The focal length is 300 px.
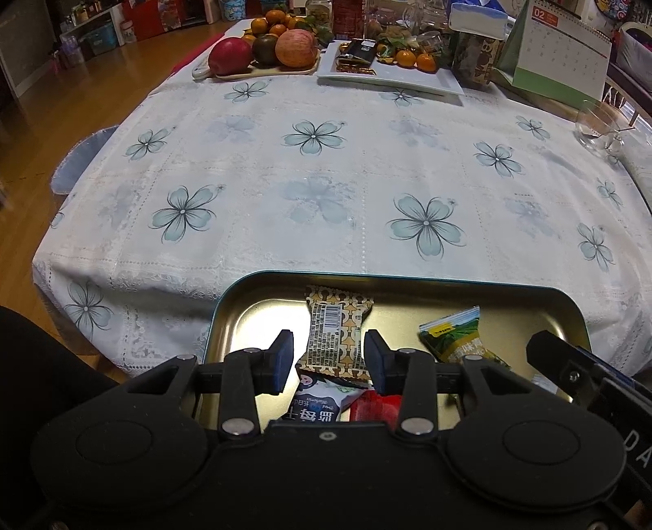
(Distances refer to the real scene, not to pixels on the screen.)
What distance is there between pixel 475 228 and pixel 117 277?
372mm

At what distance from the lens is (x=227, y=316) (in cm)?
22.0

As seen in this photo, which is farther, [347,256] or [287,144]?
[287,144]

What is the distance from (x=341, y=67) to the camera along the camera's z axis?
1.497 feet

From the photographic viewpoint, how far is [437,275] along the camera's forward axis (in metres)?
0.258

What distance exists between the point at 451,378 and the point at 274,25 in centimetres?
73.1

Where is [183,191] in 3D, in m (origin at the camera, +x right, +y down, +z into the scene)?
(-0.166, -0.085, 0.310)

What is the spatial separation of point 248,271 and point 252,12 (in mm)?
2537

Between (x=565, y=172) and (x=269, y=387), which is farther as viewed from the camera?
(x=565, y=172)

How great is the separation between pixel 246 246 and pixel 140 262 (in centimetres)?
11.4

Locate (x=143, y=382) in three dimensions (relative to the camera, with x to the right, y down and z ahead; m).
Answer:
(-0.056, 0.035, 0.074)

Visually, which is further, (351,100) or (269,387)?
(351,100)

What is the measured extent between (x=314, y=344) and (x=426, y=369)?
0.398 feet

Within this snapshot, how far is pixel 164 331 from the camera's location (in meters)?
0.283

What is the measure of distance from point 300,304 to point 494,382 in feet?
0.566

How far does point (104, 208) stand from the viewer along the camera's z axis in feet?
0.987

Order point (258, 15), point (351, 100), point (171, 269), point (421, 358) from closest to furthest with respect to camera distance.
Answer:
1. point (421, 358)
2. point (171, 269)
3. point (351, 100)
4. point (258, 15)

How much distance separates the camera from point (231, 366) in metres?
0.088

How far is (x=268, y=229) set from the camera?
0.283m

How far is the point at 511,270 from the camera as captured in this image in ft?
0.863

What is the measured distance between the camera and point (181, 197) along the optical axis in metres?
0.306

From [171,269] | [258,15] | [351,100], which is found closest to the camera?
[171,269]

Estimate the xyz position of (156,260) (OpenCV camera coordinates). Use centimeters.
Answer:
(-16.9, -0.6, 26.2)
